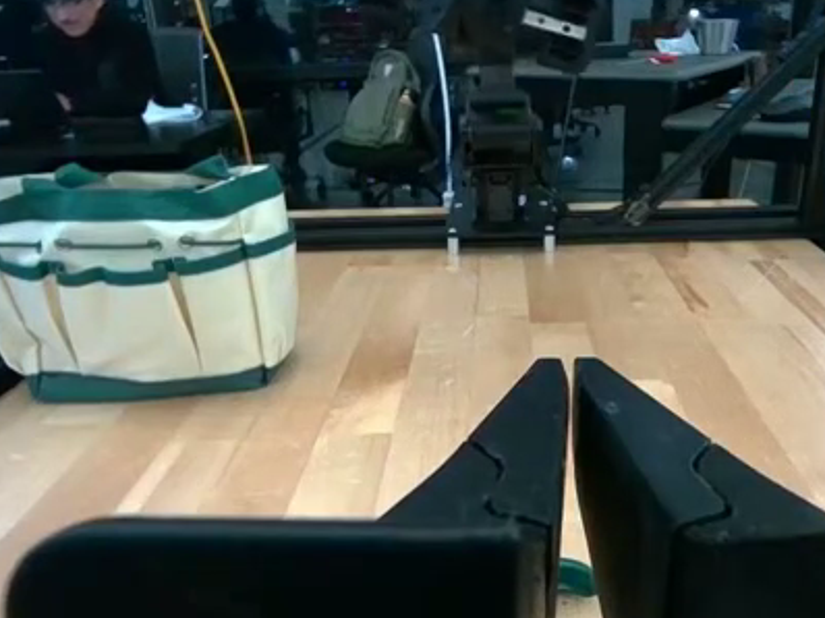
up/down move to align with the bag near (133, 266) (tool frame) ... 0.084 meters down
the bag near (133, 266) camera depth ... 0.413 meters
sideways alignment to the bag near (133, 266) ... 0.239 meters left
